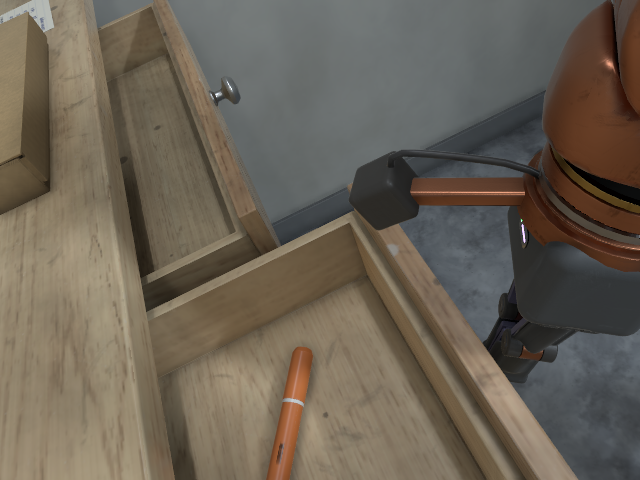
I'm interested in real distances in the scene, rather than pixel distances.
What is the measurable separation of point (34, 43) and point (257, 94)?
626mm

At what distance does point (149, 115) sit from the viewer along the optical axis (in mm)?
698

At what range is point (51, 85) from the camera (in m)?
0.510

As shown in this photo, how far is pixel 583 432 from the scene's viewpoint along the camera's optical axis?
95.5 cm

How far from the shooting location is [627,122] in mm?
152

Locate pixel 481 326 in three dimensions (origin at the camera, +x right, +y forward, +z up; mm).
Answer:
(363, 1136, -194)

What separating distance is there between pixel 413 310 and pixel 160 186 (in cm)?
38.2

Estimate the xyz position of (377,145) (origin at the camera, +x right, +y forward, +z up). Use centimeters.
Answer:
(15.2, 133.8, 25.0)

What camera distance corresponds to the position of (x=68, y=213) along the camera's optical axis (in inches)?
14.67

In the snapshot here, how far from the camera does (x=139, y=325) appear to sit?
30.9cm

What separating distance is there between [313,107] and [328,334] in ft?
2.825

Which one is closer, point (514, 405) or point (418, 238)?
point (514, 405)

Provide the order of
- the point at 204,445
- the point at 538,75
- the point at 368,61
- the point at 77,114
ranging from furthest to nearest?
the point at 538,75
the point at 368,61
the point at 77,114
the point at 204,445

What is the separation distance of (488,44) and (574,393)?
32.53 inches

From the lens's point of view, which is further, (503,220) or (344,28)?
(503,220)

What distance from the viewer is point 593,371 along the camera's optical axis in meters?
1.016

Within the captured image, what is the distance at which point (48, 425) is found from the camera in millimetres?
265

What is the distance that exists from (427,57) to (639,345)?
778mm

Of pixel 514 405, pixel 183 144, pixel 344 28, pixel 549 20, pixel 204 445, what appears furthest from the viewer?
pixel 549 20

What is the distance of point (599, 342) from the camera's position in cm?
104.7

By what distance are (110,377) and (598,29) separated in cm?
27.2

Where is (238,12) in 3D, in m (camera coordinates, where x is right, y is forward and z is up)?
(-0.157, 0.975, 0.439)

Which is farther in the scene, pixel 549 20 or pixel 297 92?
pixel 549 20
